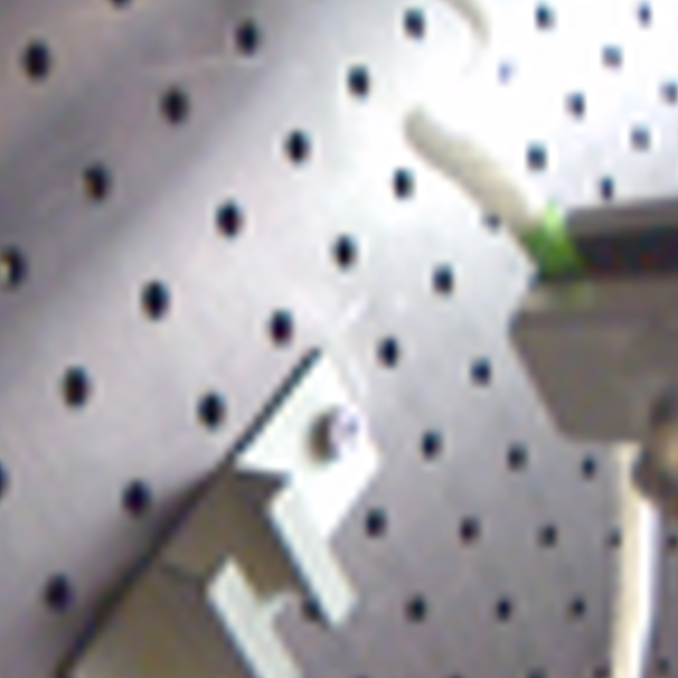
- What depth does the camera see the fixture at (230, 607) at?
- Approx. 20.7 centimeters.
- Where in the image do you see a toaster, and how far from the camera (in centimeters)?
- Can't see any toaster.
